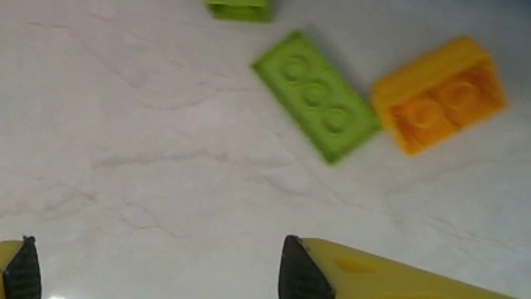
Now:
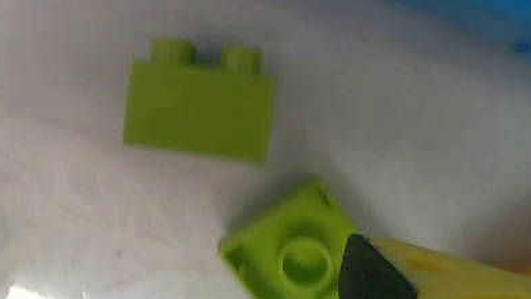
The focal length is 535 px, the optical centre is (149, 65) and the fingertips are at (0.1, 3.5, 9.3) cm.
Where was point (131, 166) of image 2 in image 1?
[208, 37]
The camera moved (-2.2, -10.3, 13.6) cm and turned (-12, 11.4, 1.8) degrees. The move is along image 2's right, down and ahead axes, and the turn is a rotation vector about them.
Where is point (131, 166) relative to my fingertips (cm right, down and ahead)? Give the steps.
Same point in image 1: (208, 37)
Lens distortion: small
Without the rotation = (208, 37) rotated by (12, -11.4, -1.8) degrees = (98, -79)
Parallax in y = -79 - 166 = -245 px
Pixels from centre = -79 - 65 = -144 px
Depth = (focal length * move down - pixels from centre * move ahead) / parallax = (535 * (-10.3) - (-144) * 13.6) / (-245) = (-5510.5 - (-1958.4)) / (-245) = -3552.1 / (-245) = 14.5 cm
Right of the camera = (x - centre x) * depth / focal length = (131 - 149) * 14.5 / 535 = -0.5 cm
Down from the camera = (y - centre y) * depth / focal length = (166 - 65) * 14.5 / 535 = 2.7 cm
Offset = (right, down, depth) - fingertips = (-0.5, 2.7, 14.5) - (0.1, 3.5, 9.3) = (-0.6, -0.8, 5.2) cm
If I closed now, would that point be between the fingertips? no
